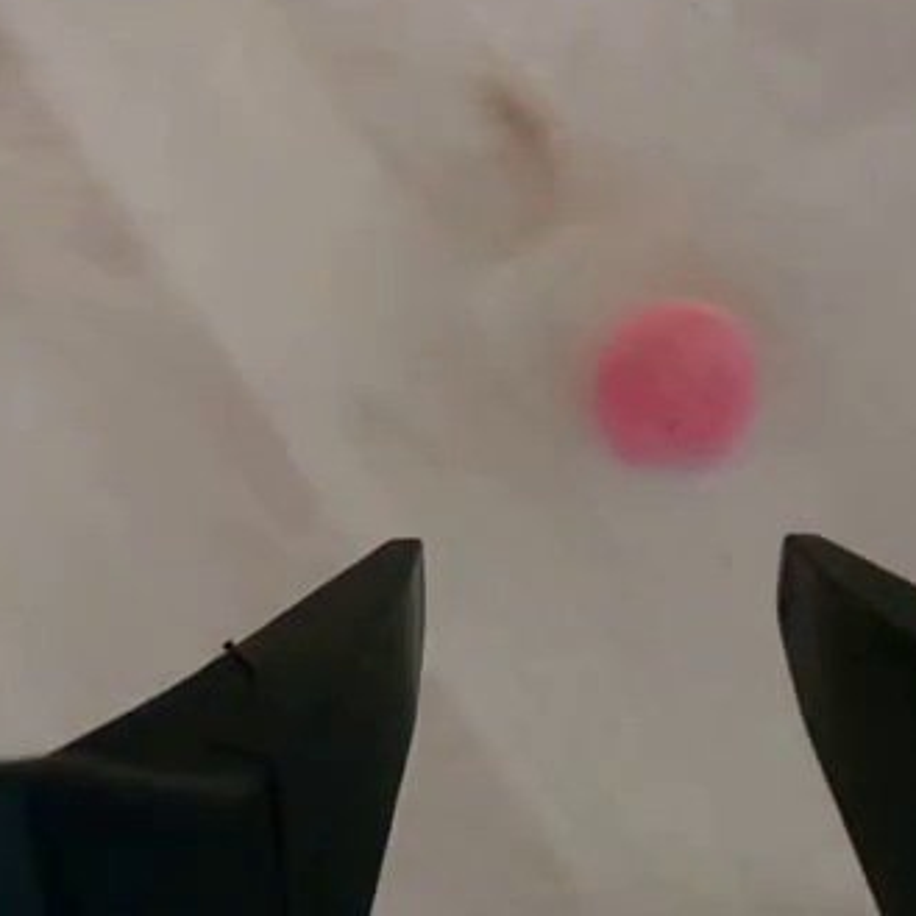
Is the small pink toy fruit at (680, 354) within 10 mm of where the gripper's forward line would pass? no
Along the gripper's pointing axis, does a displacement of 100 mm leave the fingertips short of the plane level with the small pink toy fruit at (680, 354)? no
